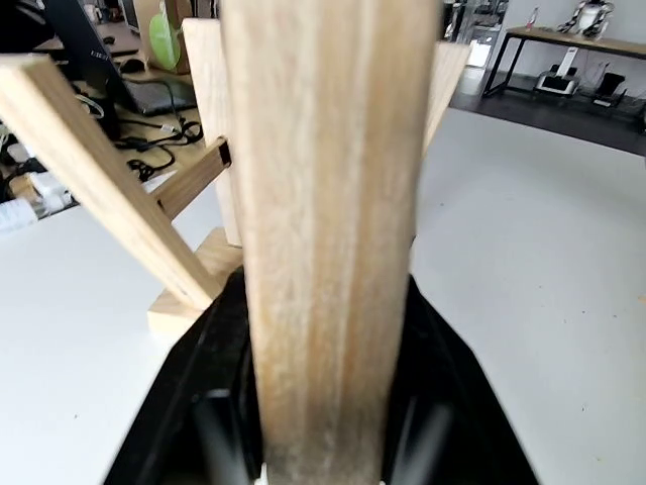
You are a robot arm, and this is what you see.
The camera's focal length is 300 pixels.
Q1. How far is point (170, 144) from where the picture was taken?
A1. 65.6 centimetres

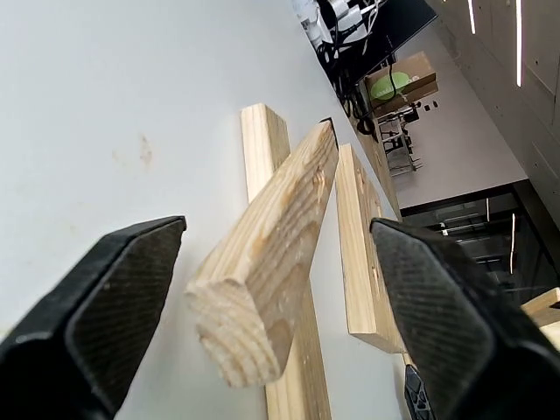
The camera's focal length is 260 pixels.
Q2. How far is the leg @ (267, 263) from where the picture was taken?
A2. 7.4 centimetres

